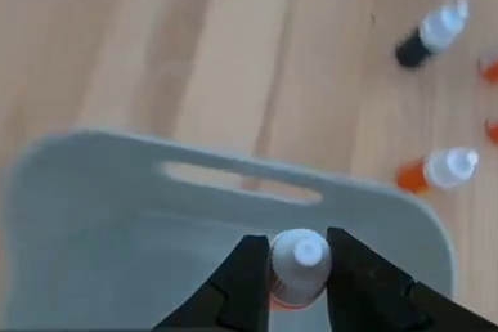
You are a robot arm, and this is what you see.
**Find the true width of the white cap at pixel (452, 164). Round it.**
0.02 m.

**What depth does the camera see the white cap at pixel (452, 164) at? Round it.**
0.18 m.

